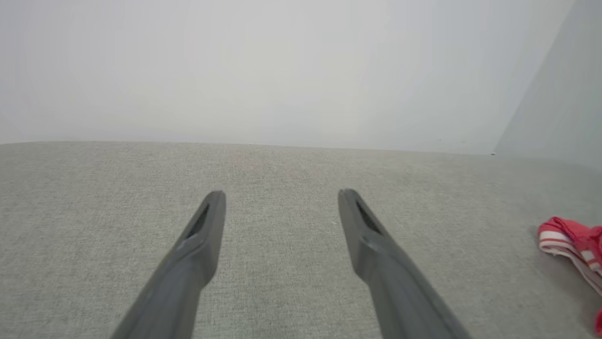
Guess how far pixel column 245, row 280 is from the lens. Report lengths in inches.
8.1

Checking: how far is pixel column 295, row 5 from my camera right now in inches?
17.6

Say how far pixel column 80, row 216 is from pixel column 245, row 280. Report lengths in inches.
6.2

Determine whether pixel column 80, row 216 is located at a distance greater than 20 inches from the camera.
no

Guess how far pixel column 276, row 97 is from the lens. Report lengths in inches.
21.3

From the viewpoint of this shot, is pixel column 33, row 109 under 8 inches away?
no

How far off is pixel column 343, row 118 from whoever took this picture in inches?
23.7

